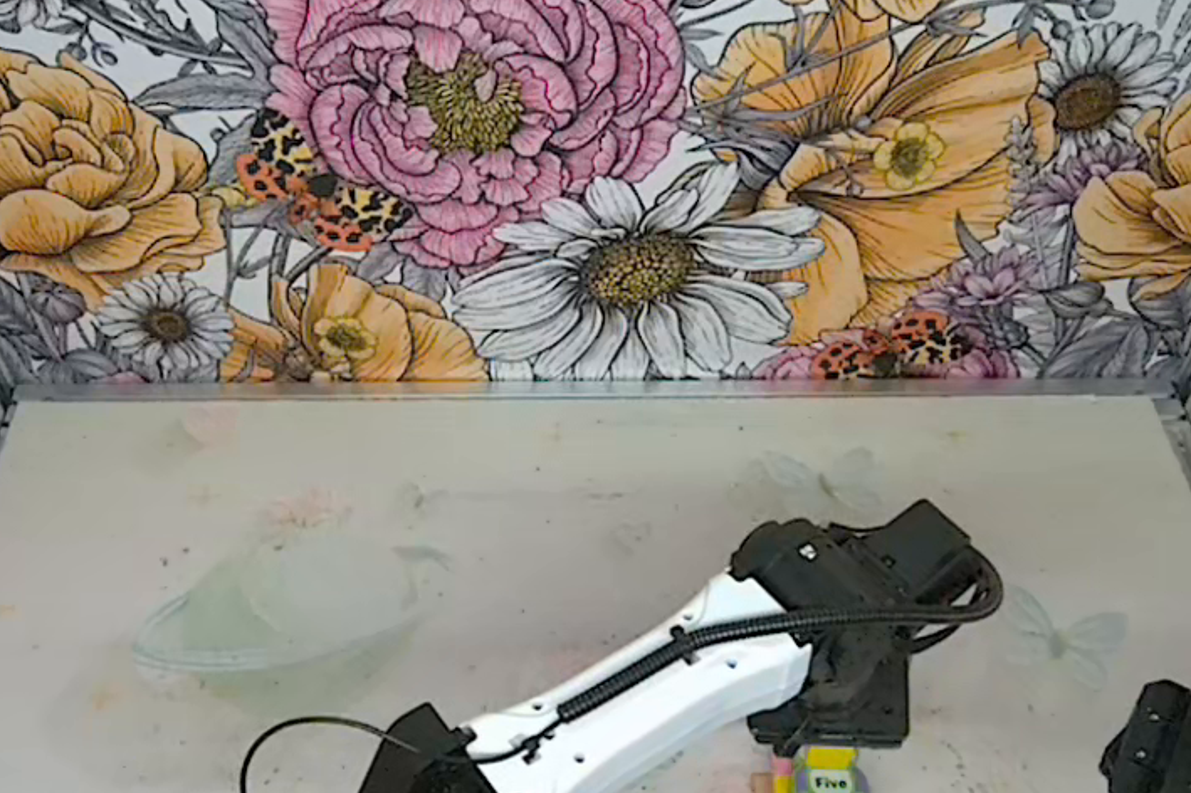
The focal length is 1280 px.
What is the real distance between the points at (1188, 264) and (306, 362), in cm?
83.6
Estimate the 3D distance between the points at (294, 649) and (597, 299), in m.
0.426
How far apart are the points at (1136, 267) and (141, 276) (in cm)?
91.5
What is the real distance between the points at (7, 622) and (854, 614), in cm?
74.4
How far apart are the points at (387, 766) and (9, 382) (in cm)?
84.7
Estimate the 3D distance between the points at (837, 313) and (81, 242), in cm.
70.0
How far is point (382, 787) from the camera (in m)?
0.604
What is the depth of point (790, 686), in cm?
65.6
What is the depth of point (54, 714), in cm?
101.5
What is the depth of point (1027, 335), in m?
1.239
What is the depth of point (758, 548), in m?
0.698
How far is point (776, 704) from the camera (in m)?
0.659
